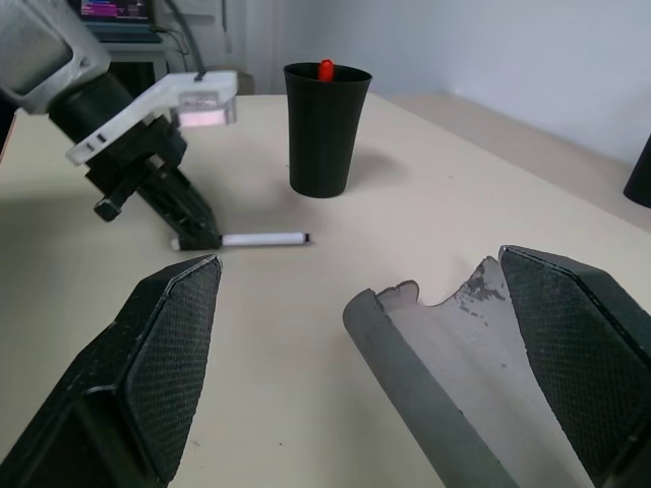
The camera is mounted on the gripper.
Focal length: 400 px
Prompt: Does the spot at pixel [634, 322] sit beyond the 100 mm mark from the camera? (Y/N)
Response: N

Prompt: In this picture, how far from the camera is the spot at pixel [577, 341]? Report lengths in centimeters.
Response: 7.1 cm

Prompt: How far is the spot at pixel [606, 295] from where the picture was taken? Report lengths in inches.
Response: 2.7 in

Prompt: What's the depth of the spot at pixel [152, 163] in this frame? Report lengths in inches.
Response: 10.9 in

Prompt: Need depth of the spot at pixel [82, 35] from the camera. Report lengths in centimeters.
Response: 24.5 cm

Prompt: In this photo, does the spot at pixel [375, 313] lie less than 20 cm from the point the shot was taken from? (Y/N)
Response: N

